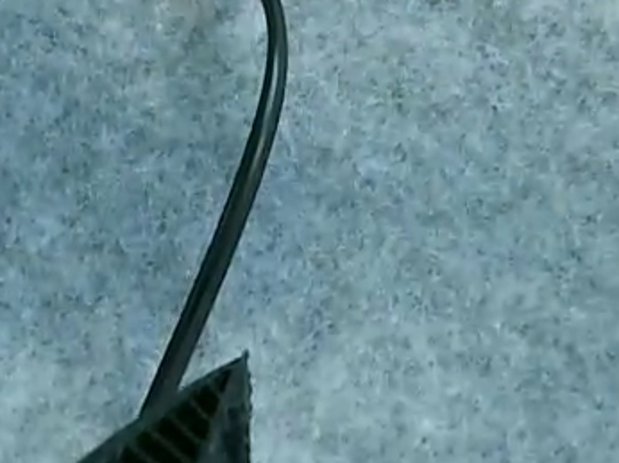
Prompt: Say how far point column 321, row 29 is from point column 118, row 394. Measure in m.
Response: ~0.119m

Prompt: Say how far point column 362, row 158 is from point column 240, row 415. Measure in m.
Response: ~0.117m

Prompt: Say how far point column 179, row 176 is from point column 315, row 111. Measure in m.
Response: ~0.044m

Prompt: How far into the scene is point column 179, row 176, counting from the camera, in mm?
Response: About 223mm from the camera.

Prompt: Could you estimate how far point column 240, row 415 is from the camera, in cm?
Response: Approximately 13.1cm.

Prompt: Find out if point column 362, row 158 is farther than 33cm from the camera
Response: no

